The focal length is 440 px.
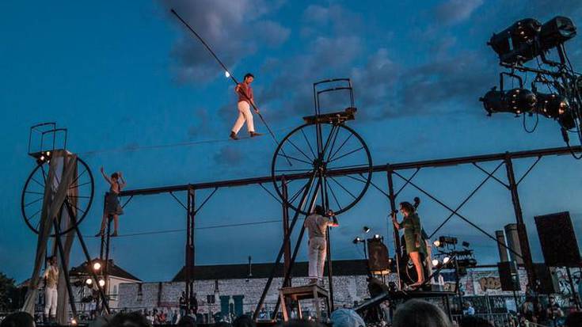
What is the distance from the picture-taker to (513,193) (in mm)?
14070

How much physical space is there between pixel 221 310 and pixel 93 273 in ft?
95.7

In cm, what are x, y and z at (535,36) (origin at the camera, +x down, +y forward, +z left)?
(-250, 875, -482)

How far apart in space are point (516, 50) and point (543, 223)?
151 inches

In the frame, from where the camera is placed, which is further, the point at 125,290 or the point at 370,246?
the point at 125,290

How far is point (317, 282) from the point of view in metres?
8.91

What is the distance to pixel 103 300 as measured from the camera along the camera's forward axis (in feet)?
32.7

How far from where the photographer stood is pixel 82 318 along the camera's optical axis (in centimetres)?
1859

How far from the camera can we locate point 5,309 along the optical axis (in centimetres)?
3844

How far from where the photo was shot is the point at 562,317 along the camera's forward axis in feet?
43.9

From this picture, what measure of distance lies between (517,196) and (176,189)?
1168 cm

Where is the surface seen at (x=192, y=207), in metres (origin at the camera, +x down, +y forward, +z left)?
(1.60, 16.28, 3.60)

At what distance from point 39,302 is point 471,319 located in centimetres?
3805

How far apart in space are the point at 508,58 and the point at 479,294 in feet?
97.6

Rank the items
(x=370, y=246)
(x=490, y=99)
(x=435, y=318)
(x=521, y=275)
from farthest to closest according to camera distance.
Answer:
1. (x=521, y=275)
2. (x=370, y=246)
3. (x=490, y=99)
4. (x=435, y=318)

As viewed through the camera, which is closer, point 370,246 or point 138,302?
point 370,246

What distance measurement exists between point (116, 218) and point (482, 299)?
2484cm

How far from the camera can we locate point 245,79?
11.4 m

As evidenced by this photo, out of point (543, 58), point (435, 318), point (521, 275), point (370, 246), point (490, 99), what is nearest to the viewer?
point (435, 318)

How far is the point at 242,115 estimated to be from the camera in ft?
37.5

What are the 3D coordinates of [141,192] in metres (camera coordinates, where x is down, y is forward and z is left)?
(1.08, 16.42, 5.54)

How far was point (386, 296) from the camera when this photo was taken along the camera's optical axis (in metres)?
9.24

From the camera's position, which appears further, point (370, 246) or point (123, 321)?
point (370, 246)
